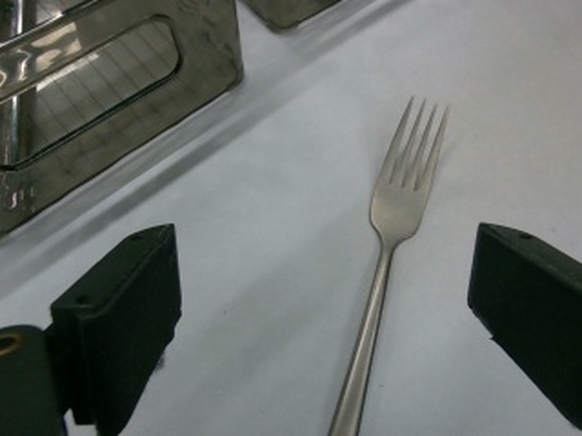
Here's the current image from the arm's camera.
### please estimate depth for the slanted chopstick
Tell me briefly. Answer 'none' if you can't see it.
none

